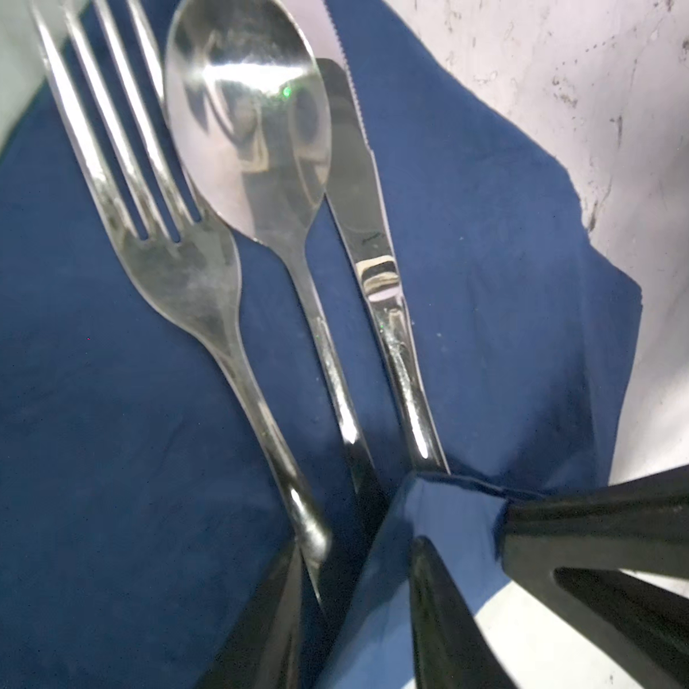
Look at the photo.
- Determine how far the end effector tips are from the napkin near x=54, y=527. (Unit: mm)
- 65 millimetres.
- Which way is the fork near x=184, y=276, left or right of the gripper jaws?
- Left.
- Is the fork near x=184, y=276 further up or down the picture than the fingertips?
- In the picture, the fork near x=184, y=276 appears further up.
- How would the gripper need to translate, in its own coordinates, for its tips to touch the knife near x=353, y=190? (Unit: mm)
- 1 millimetre to the left, 75 millimetres up, 46 millimetres forward.
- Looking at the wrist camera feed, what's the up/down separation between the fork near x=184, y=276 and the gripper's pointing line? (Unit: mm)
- 61 millimetres up.
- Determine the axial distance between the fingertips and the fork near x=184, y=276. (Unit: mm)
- 22 millimetres.
